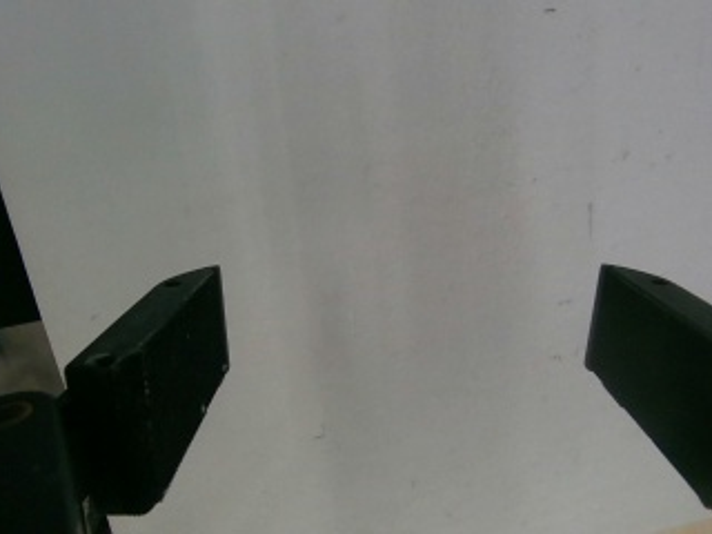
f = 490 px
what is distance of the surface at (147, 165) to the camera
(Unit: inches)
7.4 inches
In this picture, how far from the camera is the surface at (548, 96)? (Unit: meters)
0.201 meters
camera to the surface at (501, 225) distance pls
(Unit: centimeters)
21.1 centimeters
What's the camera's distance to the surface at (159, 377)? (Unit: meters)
0.073 meters
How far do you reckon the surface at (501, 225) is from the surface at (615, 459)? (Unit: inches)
5.5 inches
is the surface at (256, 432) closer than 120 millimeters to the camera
no
